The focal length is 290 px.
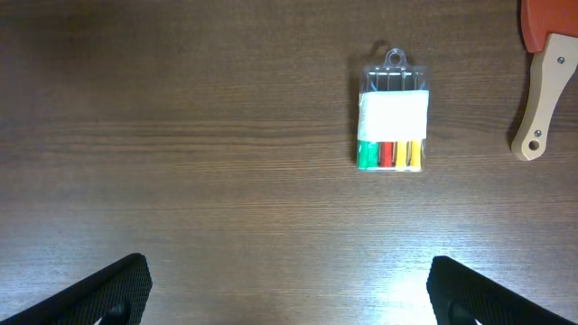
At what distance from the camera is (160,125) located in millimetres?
343

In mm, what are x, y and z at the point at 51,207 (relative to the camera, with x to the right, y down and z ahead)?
(-291, 57, 359)

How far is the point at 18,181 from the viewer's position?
358mm

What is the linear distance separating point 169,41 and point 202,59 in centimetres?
4.4

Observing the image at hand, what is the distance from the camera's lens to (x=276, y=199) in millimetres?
342

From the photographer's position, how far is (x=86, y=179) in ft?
1.159

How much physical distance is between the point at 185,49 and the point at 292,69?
0.410 feet

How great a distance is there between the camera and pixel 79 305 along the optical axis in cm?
6.5

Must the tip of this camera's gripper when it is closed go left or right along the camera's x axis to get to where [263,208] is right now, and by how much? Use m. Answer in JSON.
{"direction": "left", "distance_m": 0.027}

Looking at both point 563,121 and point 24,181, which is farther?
point 24,181

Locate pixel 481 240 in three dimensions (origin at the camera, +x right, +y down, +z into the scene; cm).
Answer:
(22.4, 9.1, 33.2)

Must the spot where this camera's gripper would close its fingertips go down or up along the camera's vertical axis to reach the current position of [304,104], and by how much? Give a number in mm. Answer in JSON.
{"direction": "up", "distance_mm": 100}

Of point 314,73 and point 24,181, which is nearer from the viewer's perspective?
point 314,73

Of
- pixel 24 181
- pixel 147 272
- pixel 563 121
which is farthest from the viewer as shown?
pixel 24 181

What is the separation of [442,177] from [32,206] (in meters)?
0.494

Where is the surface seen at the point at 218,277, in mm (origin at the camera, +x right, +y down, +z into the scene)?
(-82, 140, 353)

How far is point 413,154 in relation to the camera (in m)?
0.305

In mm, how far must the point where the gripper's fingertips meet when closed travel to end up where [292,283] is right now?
277

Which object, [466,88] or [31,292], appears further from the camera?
[31,292]

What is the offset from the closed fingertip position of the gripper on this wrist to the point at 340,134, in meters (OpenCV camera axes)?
(0.061, -0.065, 0.237)

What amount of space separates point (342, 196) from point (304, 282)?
0.369ft

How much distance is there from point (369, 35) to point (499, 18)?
140 millimetres

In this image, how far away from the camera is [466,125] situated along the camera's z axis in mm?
324

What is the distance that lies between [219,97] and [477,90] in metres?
0.288

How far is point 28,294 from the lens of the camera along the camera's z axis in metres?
0.369

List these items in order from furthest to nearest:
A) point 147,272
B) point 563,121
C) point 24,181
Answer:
1. point 24,181
2. point 563,121
3. point 147,272

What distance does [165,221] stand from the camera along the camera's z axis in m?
0.352
